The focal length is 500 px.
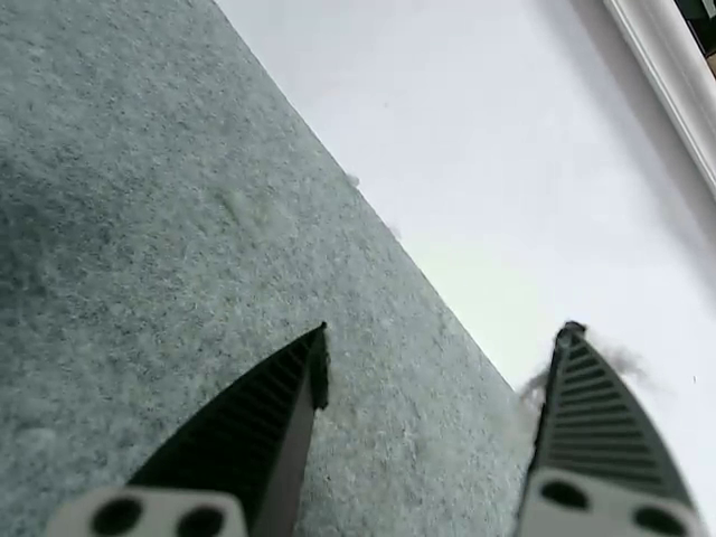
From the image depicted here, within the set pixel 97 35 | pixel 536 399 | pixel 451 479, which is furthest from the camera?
pixel 536 399

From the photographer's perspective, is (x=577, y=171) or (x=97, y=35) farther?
(x=577, y=171)

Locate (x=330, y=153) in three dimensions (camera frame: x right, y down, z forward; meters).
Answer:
(-0.025, -0.108, 0.474)

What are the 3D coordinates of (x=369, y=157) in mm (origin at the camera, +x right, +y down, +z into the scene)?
(11, -104, 467)

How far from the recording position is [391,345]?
1.275ft

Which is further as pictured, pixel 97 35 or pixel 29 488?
pixel 97 35

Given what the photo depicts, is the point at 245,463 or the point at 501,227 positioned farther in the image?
the point at 501,227

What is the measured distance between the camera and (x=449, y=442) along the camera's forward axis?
0.39 metres

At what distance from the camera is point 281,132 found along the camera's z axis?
16.51 inches

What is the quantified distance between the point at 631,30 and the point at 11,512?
421mm

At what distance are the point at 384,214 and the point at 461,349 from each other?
0.498ft

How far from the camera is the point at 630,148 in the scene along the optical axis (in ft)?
1.34

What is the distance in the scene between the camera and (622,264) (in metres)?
0.45

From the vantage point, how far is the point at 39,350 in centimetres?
18.2

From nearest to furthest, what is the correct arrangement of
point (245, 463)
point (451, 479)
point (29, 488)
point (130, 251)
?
point (245, 463), point (29, 488), point (130, 251), point (451, 479)

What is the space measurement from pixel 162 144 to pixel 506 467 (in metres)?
0.38

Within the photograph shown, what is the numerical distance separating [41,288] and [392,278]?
29.6 cm

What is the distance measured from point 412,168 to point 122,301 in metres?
0.30

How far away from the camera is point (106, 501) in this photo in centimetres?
6.8

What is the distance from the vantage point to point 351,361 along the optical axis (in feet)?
1.10

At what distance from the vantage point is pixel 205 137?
1.085 ft

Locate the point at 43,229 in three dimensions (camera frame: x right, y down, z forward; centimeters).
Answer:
(-12.9, -1.6, 20.7)

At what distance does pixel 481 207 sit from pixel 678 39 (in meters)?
0.19
